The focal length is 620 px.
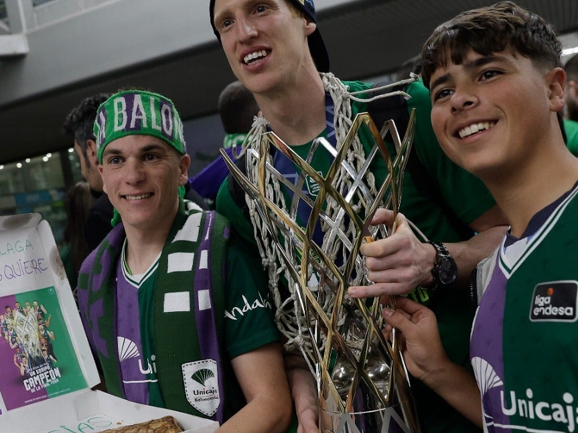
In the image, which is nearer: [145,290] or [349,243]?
[349,243]

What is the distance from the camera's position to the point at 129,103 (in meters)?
1.34

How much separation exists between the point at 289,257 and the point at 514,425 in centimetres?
43

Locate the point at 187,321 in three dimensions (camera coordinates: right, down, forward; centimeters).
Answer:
(-21, 22, 125)

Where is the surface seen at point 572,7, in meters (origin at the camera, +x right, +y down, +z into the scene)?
(2.51, -1.87, 6.23)

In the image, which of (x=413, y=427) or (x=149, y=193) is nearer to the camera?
(x=413, y=427)

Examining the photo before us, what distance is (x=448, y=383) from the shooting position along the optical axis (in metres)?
1.16

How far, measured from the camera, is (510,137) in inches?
41.1

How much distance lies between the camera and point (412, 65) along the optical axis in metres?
3.06

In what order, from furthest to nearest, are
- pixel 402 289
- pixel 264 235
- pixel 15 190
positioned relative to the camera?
pixel 15 190 > pixel 264 235 > pixel 402 289

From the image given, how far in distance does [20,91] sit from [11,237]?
16.5ft

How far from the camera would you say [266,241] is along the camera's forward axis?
1.28m

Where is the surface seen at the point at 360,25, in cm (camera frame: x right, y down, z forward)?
(58, -161, 556)

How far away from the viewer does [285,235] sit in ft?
3.70

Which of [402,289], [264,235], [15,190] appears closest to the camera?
[402,289]

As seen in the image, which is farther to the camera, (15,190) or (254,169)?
(15,190)

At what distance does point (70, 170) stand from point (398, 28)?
560 centimetres

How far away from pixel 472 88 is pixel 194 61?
16.1ft

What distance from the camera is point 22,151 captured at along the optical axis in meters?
9.05

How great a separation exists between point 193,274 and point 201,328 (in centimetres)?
11

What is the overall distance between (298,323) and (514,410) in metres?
0.39

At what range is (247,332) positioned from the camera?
1267 mm

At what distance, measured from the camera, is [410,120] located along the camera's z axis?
106 cm
